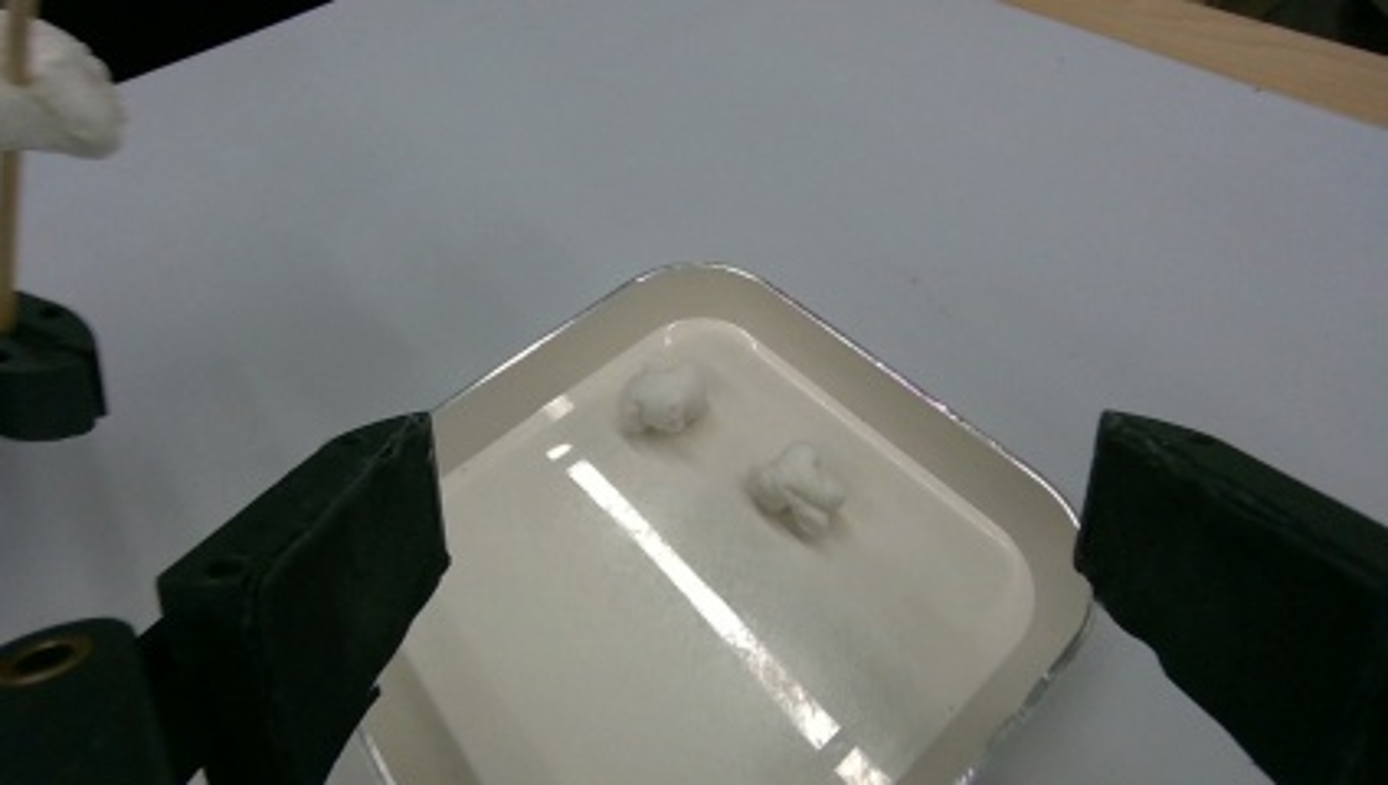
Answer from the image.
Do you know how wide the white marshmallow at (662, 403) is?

A gripper closing on the white marshmallow at (662, 403) needs an opening of about 23 mm.

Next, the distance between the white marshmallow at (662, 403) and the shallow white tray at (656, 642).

A straight line from the white marshmallow at (662, 403) to the shallow white tray at (656, 642) would be 60 mm long.

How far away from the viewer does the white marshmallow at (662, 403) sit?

The white marshmallow at (662, 403) appears at a camera distance of 189 mm.

